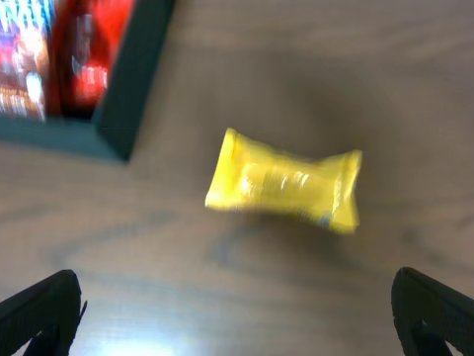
<question>Fingertips: closer than 10 centimetres to the yellow packet? (Y/N)</question>
<answer>N</answer>
<question>how far to the box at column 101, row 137 from the fingertips</question>
<answer>18.0 centimetres</answer>
